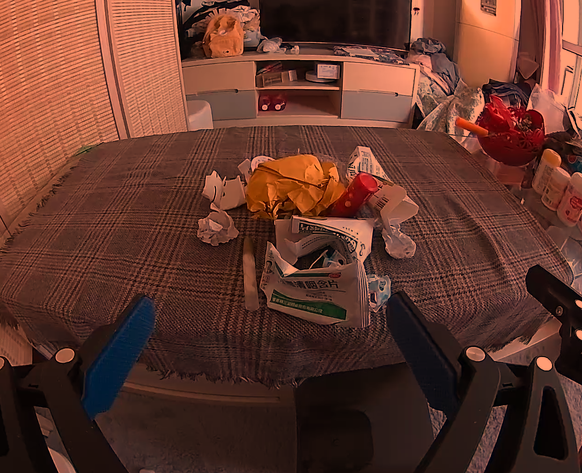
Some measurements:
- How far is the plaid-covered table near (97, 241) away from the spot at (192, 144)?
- 32.5 cm
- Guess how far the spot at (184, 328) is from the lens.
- 26.3 cm
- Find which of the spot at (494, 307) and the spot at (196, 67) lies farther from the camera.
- the spot at (196, 67)
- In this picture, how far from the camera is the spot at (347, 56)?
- 136.4 cm
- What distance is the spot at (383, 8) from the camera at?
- 142.3 cm
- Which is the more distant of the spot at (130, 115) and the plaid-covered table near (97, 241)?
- the spot at (130, 115)
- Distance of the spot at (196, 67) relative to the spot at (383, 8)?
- 135.1 cm
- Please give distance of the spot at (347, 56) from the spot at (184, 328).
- 162.4 cm
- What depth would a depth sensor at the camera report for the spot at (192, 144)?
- 58.4 cm
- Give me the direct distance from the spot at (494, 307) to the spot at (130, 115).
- 101.4 cm
